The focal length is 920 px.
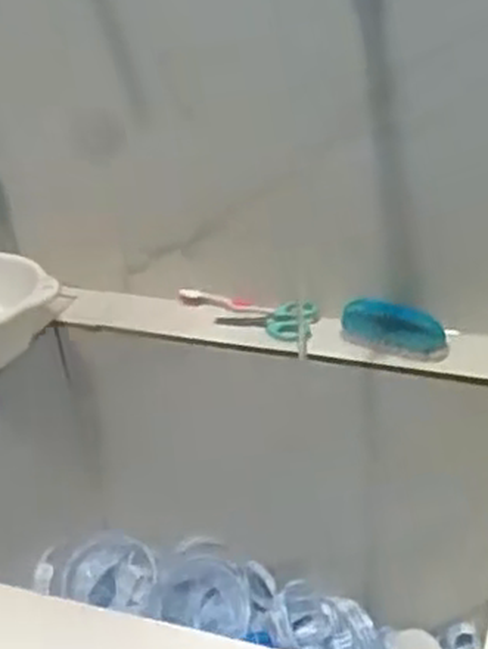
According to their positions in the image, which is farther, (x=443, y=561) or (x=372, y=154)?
(x=443, y=561)

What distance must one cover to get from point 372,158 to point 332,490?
44.1 cm

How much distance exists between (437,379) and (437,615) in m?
0.373

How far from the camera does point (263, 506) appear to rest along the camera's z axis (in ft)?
3.993

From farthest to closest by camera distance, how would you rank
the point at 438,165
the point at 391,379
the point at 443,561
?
the point at 443,561 → the point at 391,379 → the point at 438,165

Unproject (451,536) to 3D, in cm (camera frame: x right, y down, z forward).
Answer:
(26.0, 26.5, 114.7)

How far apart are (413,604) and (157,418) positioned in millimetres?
417

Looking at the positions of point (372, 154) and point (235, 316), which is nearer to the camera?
point (372, 154)

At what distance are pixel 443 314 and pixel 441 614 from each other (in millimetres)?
403

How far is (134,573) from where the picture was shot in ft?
4.021

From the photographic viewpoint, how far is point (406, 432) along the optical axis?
1084mm

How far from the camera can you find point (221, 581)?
122.2 centimetres

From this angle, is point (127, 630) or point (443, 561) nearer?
point (127, 630)

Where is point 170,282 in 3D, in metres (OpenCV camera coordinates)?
(-0.095, -0.054, 1.197)

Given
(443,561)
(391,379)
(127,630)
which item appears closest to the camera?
(127,630)

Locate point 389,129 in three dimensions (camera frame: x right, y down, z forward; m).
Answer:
(0.144, -0.192, 0.905)

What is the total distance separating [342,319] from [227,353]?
5.60 inches

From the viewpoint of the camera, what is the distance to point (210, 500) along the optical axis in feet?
4.031

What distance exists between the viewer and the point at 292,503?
3.941 ft

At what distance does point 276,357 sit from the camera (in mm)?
1071

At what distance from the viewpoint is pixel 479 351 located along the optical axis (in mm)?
1023

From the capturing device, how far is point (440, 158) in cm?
93.0

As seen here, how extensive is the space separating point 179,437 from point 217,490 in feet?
0.293
